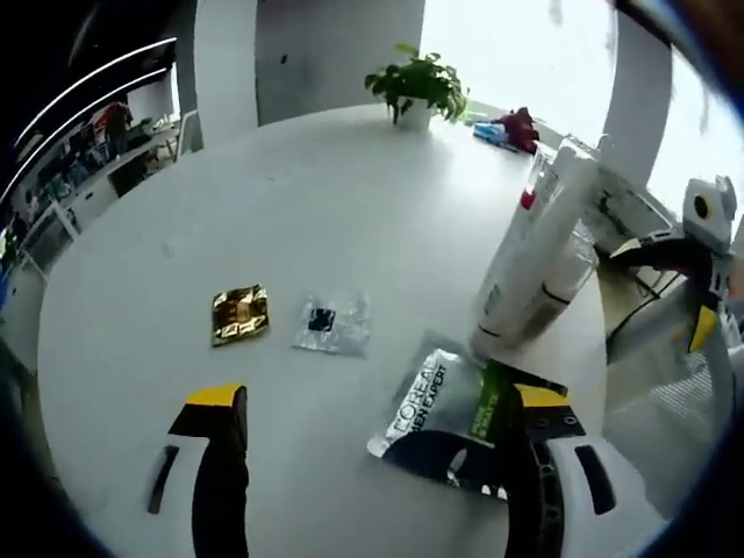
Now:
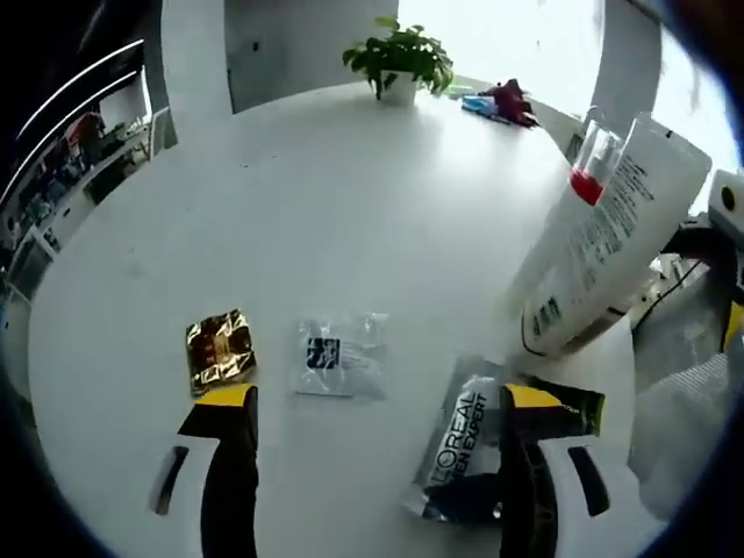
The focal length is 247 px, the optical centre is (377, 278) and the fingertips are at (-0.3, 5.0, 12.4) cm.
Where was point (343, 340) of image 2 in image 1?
[338, 312]
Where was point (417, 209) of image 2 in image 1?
[416, 222]
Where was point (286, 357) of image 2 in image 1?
[294, 321]
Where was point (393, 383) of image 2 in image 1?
[372, 346]
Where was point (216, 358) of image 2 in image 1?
[237, 318]
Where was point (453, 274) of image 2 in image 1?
[435, 273]
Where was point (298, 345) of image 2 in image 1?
[303, 313]
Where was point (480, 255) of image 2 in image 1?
[462, 260]
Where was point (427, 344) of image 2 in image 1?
[402, 321]
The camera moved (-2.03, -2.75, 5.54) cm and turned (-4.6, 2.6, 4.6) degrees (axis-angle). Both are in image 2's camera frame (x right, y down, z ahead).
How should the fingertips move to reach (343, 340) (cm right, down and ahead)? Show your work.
Match in image 1: (338, 312)
Lens distortion: small
Without the rotation = (338, 312) rotated by (4.6, -2.6, -4.6) degrees = (329, 296)
Parallax in y = 296 - 340 = -44 px
Pixels from centre = 296 - 278 = 18 px
Depth = (focal length * move down - pixels from centre * move ahead) / parallax = (247 * (-2.75) - 18 * 5.54) / (-44) = (-679.25 - 99.72) / (-44) = -778.97 / (-44) = 17.7 cm
Right of the camera ~ -2.6 cm
Down from the camera ~ 4.5 cm
Offset = (right, down, depth) - fingertips = (-2.6, 4.5, 17.7) - (-0.3, 5.0, 12.4) = (-2.3, -0.5, 5.3) cm
Between the fingers? no
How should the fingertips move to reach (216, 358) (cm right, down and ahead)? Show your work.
Match in image 1: (237, 318)
Lens distortion: too large to triangulate
Estimated depth ~ 15.1 cm
Right of the camera ~ -12.2 cm
Down from the camera ~ 6.0 cm
Offset = (right, down, depth) - fingertips = (-12.2, 6.0, 15.1) - (-0.3, 5.0, 12.4) = (-11.9, 1.0, 2.7) cm
Between the fingers? no
